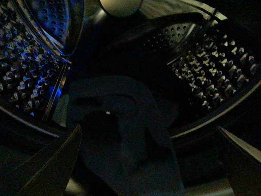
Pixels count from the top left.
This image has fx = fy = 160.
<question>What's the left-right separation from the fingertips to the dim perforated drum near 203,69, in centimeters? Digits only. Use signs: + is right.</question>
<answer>18.9</answer>
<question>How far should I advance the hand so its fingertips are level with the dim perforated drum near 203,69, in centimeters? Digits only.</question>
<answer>33.8</answer>
